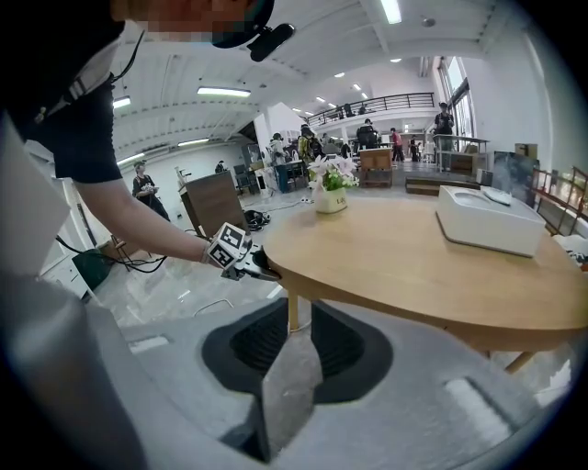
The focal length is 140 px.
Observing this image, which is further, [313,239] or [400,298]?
[313,239]

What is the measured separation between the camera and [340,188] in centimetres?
45.4

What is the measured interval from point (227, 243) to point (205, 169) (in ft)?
20.31

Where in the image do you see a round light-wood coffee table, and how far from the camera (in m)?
(413, 265), 0.194 m

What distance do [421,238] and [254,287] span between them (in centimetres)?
90.4

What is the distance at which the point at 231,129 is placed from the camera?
14.615 ft

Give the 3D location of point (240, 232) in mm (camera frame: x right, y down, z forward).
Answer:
(-151, 4, 355)

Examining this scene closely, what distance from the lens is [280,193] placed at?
389.7cm

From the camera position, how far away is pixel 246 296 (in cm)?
80.0

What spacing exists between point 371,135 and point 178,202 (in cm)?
684.8

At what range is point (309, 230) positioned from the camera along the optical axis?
1.282 feet

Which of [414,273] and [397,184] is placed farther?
[397,184]

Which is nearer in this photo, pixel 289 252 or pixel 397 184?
pixel 289 252

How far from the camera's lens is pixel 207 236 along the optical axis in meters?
1.27

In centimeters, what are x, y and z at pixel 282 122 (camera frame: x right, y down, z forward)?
(-52.2, -393.7, 427.0)

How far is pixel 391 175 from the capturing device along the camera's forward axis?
239.8 cm

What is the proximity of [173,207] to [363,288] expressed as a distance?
6536 millimetres

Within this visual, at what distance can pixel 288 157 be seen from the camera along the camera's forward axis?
3.72 m

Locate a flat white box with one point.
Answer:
(487,220)
